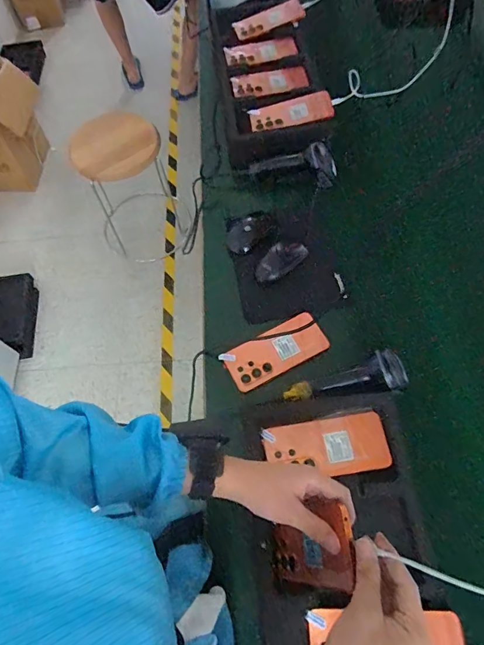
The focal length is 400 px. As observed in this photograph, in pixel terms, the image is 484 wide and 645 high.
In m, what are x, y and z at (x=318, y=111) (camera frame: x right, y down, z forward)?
(0.155, -0.424, 0.812)

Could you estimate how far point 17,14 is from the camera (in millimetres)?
2073

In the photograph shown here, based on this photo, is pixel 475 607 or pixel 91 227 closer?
pixel 475 607

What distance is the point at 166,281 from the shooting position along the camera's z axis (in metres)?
1.53

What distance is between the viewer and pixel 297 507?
1.360 ft

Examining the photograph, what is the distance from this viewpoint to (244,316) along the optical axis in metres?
0.71

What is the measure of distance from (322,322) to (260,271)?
142 millimetres

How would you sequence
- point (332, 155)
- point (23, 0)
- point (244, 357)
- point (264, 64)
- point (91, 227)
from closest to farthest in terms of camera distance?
point (244, 357)
point (332, 155)
point (264, 64)
point (91, 227)
point (23, 0)

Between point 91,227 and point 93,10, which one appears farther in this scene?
point 93,10

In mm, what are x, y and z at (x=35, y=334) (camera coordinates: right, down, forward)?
(-737, 43, 1440)

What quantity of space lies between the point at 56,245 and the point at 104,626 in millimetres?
1595

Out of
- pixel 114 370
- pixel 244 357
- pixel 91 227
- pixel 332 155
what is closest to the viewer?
pixel 244 357

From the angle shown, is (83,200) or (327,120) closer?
(327,120)

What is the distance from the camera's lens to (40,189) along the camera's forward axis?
67.21 inches

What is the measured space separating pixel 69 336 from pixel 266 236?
0.98m

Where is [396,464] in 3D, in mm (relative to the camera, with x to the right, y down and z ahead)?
(209, 193, 546)

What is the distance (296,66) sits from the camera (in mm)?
939

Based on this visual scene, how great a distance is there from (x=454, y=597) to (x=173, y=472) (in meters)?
0.36

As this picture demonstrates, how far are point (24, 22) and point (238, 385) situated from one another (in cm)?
248.7

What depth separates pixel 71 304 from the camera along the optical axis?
4.952ft

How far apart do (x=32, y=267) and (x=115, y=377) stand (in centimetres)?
59.4

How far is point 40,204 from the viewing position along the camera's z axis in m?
1.68

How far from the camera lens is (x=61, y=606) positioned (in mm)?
231
